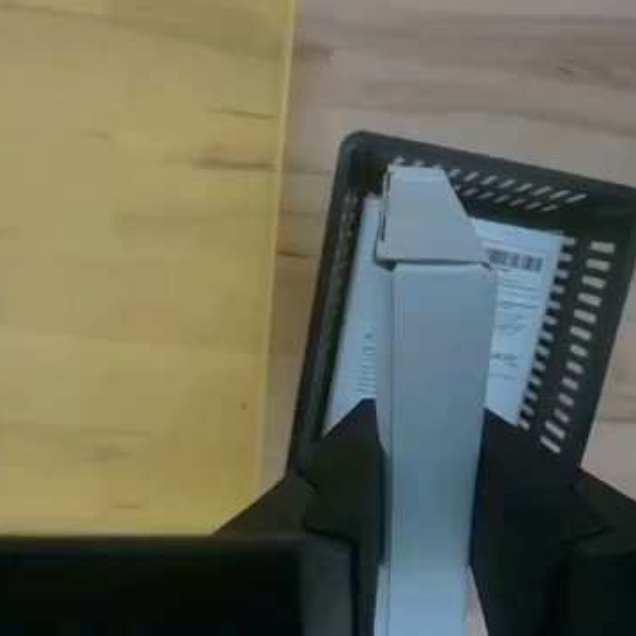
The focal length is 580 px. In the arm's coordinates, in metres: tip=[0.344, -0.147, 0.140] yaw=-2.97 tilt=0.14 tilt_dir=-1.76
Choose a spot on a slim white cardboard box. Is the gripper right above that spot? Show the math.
Slim white cardboard box: at (435, 317)
Going straight down, the gripper lands at: (420, 418)
Offset right in the image ~ -0.003 m
Offset up in the image ~ 0.026 m
Image right, in the arm's axes = (cos(yaw), sin(yaw)) = (cos(-2.97), sin(-2.97)) = (-0.985, -0.171)
Image up, in the arm's axes = (-sin(yaw), cos(yaw)) = (0.171, -0.985)
Move = offset right * image right + offset up * image up = -0.003 * (-0.985, -0.171) + 0.026 * (0.171, -0.985) = (0.007, -0.025) m
New position = tip + move = (0.344, -0.147) + (0.007, -0.025) = (0.351, -0.172) m
Length of the move = sqrt(0.007**2 + (-0.025)**2) = 0.026 m
Lined up (within 0.02 m)? 0.026 >= 0.02, so no
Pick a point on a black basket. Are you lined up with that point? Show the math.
Black basket: at (513, 193)
Going straight down, the gripper lands at: (420, 418)
Offset right in the image ~ 0.054 m
Offset up in the image ~ 0.041 m
Image right, in the arm's axes = (cos(yaw), sin(yaw)) = (cos(-2.97), sin(-2.97)) = (-0.985, -0.171)
Image up, in the arm's axes = (-sin(yaw), cos(yaw)) = (0.171, -0.985)
Move = offset right * image right + offset up * image up = 0.054 * (-0.985, -0.171) + 0.041 * (0.171, -0.985) = (-0.046, -0.050) m
New position = tip + move = (0.344, -0.147) + (-0.046, -0.050) = (0.298, -0.197) m
Length of the move = sqrt((-0.046)**2 + (-0.050)**2) = 0.068 m
Lined up (within 0.02 m)? 0.068 >= 0.02, so no
